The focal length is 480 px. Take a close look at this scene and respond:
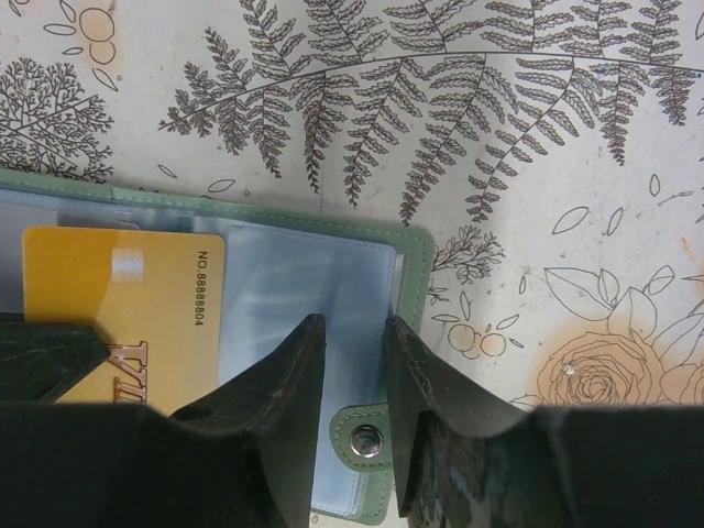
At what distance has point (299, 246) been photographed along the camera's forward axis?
0.152 m

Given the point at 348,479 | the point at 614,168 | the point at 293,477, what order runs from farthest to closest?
the point at 348,479
the point at 614,168
the point at 293,477

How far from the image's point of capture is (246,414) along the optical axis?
7.3cm

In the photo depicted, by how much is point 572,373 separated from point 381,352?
0.208 ft

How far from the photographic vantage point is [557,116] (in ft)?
0.459

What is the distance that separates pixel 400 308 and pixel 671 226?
86 millimetres

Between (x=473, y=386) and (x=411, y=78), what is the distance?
0.094 metres

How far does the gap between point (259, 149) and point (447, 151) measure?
2.28 inches

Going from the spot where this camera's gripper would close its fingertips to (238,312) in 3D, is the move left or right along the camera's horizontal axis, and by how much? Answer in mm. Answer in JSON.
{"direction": "left", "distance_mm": 38}

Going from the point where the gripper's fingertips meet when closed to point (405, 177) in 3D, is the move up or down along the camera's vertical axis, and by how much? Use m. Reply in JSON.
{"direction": "up", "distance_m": 0.047}

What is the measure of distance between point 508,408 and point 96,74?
0.151 meters

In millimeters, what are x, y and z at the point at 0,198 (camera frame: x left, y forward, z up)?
(116, 157, 22)

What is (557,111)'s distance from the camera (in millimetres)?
140

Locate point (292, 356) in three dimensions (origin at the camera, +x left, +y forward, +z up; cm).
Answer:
(1.3, 10.5, -2.0)

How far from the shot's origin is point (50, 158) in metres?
0.155

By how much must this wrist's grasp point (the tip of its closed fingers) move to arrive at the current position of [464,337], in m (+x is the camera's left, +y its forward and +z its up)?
(-0.036, 0.006, -0.004)

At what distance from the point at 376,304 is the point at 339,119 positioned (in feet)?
0.192

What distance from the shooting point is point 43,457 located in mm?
31

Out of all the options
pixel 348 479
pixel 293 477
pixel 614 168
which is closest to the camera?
pixel 293 477

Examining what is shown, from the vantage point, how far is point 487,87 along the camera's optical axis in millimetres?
140

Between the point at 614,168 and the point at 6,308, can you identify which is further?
the point at 6,308

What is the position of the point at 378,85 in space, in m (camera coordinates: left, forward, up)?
(-0.008, 0.142, 0.053)

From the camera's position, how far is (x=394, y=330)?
0.417ft

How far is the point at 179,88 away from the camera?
0.147 metres

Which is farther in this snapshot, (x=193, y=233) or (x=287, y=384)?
(x=193, y=233)

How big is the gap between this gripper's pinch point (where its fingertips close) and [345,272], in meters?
0.018
